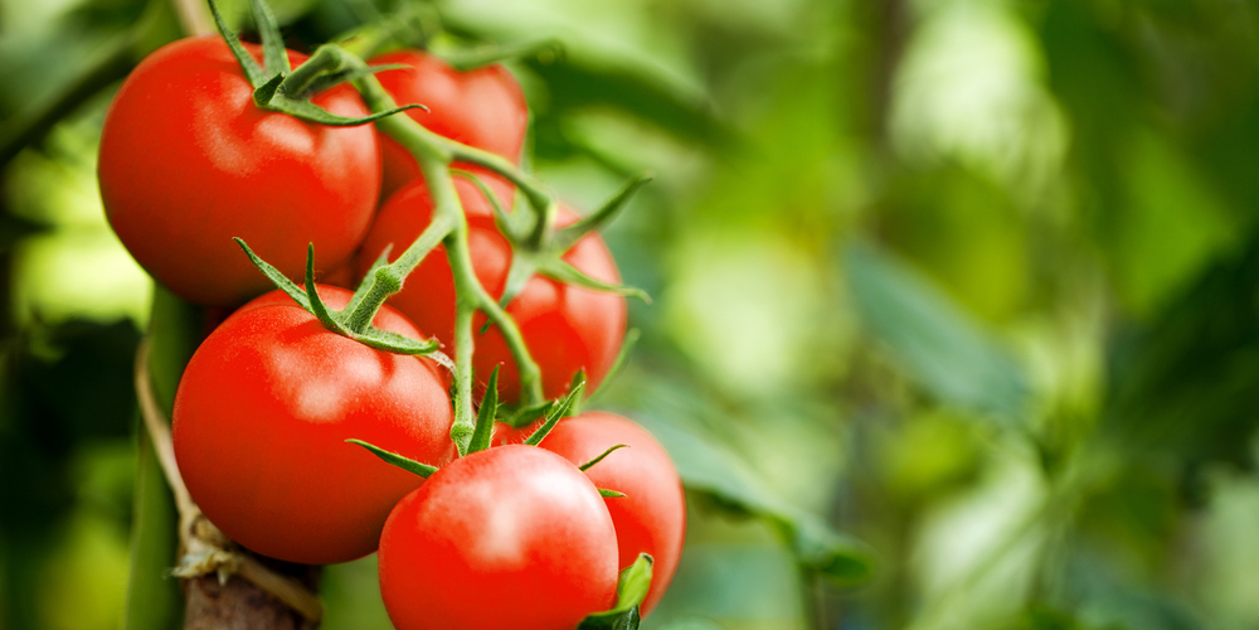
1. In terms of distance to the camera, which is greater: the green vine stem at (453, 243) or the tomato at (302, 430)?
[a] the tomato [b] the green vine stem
b
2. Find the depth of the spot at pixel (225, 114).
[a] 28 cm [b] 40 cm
a
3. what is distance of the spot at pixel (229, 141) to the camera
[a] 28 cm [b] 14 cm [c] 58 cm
a
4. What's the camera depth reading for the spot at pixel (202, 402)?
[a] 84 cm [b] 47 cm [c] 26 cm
c
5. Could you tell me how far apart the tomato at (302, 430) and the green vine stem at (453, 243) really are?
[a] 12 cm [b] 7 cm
b
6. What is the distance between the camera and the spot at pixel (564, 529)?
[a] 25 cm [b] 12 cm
a
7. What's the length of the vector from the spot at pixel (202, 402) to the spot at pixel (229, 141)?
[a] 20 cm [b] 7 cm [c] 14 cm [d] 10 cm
b
